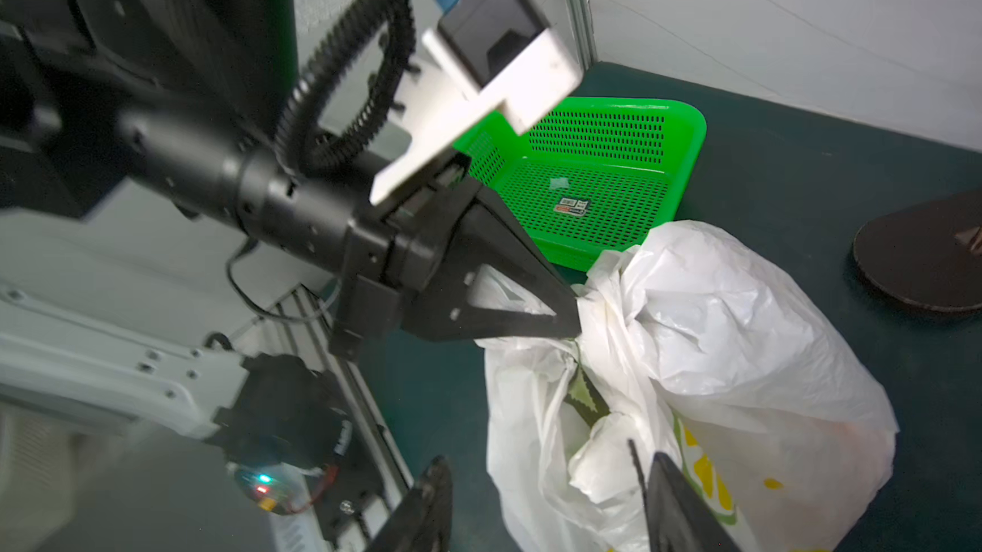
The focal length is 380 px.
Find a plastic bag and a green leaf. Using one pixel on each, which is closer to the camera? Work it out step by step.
Plastic bag: pixel (722, 351), depth ≈ 17.6 cm
Green leaf: pixel (585, 393), depth ≈ 19.7 cm
Compare the depths: 17.6 < 19.7
Closer: plastic bag
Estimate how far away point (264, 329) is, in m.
0.621
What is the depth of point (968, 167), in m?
0.461
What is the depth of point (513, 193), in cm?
65.9
